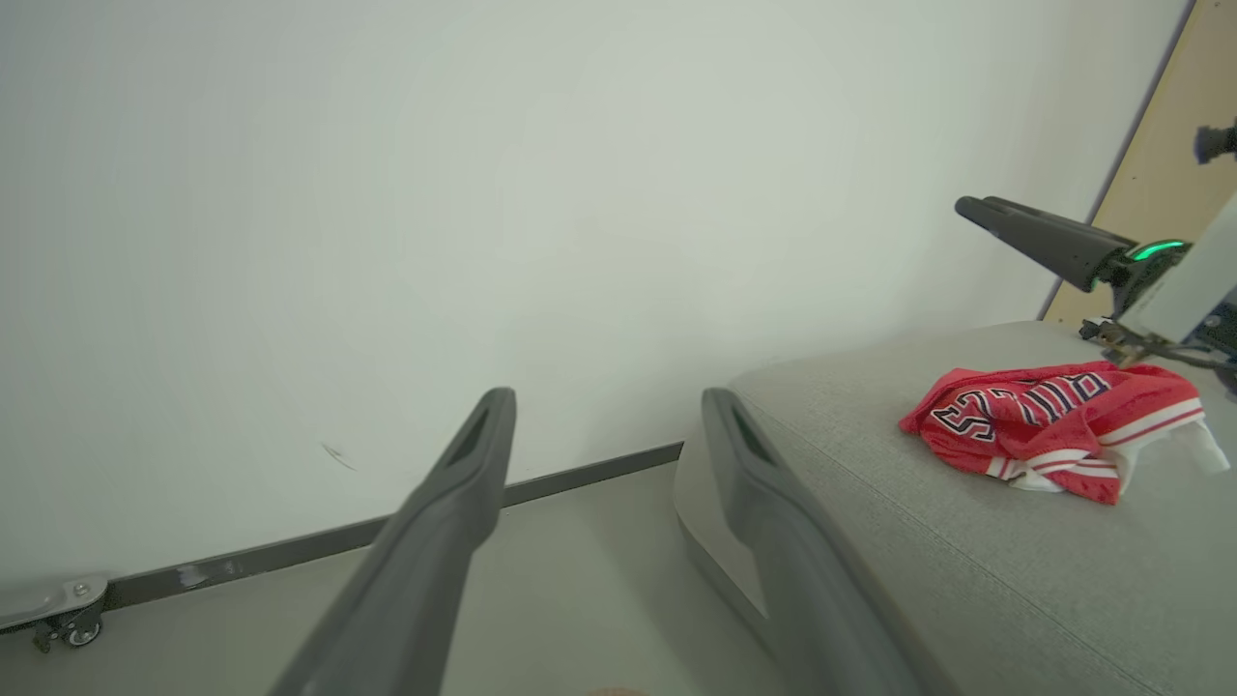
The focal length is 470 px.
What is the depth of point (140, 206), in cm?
44.8
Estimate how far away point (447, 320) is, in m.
0.65
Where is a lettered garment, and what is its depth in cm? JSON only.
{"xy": [1044, 420], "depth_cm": 39.9}
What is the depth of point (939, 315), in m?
1.29
